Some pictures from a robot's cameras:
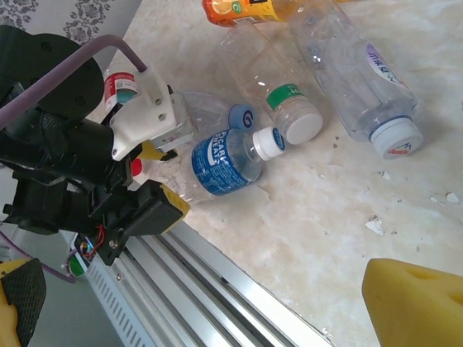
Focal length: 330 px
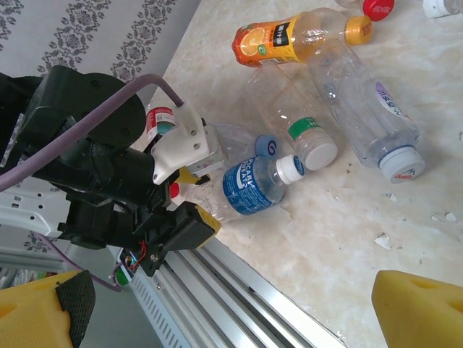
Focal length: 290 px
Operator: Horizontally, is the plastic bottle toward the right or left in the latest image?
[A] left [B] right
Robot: B
